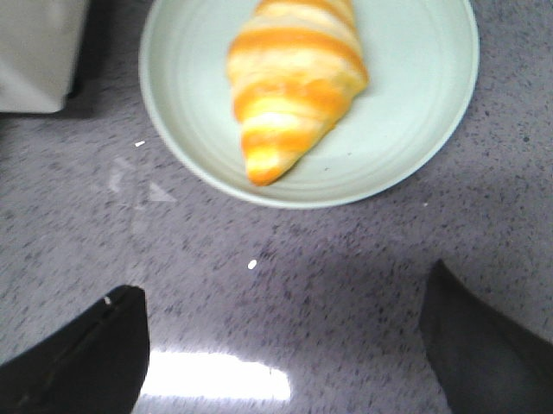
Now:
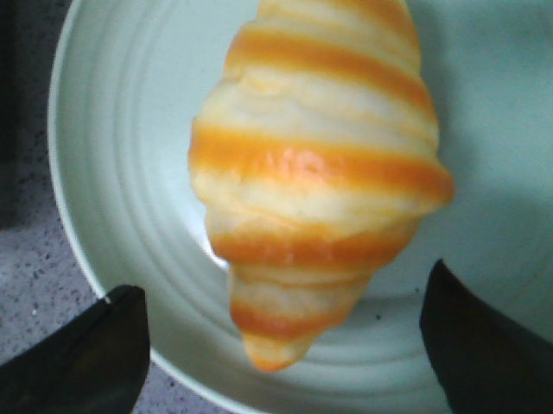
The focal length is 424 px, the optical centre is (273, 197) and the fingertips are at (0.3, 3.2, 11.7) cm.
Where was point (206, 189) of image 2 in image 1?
[238, 64]
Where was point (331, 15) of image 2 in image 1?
out of view
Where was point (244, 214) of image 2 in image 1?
[260, 70]
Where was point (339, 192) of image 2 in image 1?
[311, 51]
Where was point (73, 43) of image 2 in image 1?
[163, 8]
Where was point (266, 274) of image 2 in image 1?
[268, 105]
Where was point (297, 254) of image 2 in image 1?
[287, 90]
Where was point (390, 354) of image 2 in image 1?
[334, 184]
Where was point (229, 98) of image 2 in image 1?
[257, 19]
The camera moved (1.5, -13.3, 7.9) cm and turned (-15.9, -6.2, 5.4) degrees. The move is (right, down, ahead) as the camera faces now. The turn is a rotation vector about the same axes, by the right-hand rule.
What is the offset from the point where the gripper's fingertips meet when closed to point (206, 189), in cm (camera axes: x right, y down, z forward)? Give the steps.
Same point in image 1: (238, 64)
Lens distortion: small
Without the rotation = (238, 64) rotated by (15.9, 6.2, -5.4) degrees = (262, -78)
Parallax in y = -78 - 189 = -267 px
Pixels from centre = -78 - 197 = -275 px
Depth = (focal length × move down - pixels from centre × move ahead) / parallax = (424 × (-13.3) - (-275) × 7.9) / (-267) = (-5639.2 - (-2172.5)) / (-267) = -3466.7 / (-267) = 13.0 cm
Right of the camera = (x - centre x) × depth / focal length = (206 - 273) × 13.0 / 424 = -2.1 cm
Down from the camera = (y - centre y) × depth / focal length = (189 - 197) × 13.0 / 424 = -0.2 cm
From the fingertips = (right, down, depth) - fingertips = (-2.1, -0.2, 13.0) - (0.3, 3.2, 11.7) = (-2.4, -3.4, 1.3) cm
Between the fingers? no
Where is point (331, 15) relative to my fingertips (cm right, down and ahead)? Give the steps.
Same point in image 1: out of view, so can't triangulate
Depth by eye ≈ 11.7 cm
Right of the camera = (x - centre x) × depth / focal length = (331 - 273) × 11.7 / 424 = 1.6 cm
Down from the camera = (y - centre y) × depth / focal length = (15 - 197) × 11.7 / 424 = -5.0 cm
From the fingertips = (right, down, depth) - fingertips = (1.6, -5.0, 11.7) - (0.3, 3.2, 11.7) = (1.3, -8.2, 0.0) cm
Between the fingers? no
